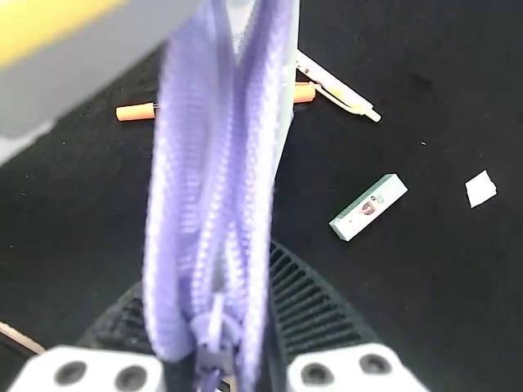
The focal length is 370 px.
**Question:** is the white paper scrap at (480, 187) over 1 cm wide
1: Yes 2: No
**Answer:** 1: Yes

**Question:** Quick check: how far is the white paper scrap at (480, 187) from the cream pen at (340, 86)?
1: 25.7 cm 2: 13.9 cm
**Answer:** 2: 13.9 cm

